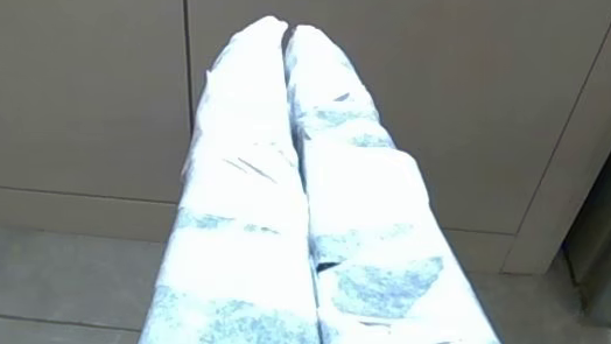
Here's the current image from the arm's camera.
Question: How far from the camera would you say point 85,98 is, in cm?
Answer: 97.6

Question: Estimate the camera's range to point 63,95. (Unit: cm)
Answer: 97.5

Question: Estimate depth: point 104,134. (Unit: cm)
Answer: 102.9

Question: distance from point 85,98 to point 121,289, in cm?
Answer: 34.2

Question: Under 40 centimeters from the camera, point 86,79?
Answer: No

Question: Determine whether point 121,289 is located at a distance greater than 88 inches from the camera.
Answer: No

